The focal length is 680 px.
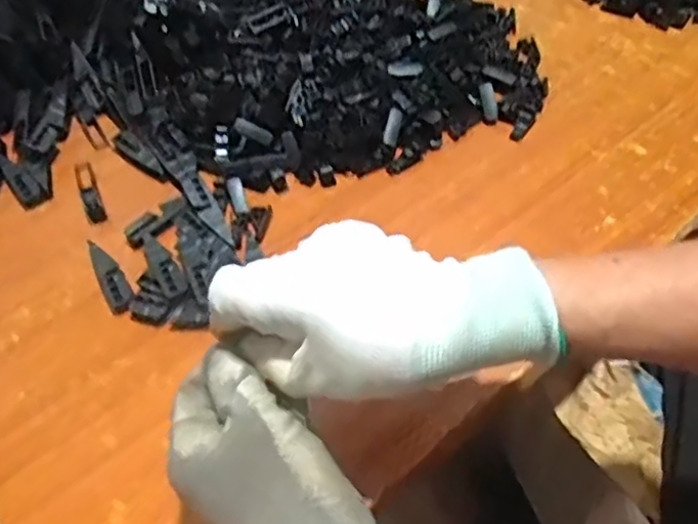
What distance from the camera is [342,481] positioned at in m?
0.299

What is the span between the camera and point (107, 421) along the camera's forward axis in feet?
1.369

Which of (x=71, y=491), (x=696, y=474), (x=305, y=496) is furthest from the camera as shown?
(x=696, y=474)

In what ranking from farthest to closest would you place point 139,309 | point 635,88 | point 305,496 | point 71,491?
1. point 635,88
2. point 139,309
3. point 71,491
4. point 305,496

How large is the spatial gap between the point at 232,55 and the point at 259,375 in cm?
32.4

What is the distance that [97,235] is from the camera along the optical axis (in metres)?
0.509

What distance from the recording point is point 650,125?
524mm

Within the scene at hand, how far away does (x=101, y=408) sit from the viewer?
16.69 inches

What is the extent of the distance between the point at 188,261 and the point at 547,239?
0.251 metres

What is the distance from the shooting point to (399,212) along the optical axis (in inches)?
20.11

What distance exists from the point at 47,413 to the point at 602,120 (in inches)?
17.73

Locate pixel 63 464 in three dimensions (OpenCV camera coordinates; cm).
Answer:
(-16.6, 11.8, 40.1)

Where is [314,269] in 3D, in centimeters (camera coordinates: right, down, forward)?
(-1.6, 0.4, 31.6)

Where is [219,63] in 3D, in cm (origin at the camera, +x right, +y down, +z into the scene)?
(-10.5, -16.1, 55.8)

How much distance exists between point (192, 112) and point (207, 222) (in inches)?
4.18

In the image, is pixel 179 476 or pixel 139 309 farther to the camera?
pixel 139 309

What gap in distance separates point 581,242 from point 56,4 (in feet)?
1.561

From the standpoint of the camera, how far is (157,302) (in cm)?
45.6

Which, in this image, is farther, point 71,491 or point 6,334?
point 6,334

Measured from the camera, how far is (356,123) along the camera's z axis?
0.519 metres

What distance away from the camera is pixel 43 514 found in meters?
0.385

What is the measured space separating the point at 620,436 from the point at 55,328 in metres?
0.405

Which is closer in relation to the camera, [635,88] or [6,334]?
[6,334]
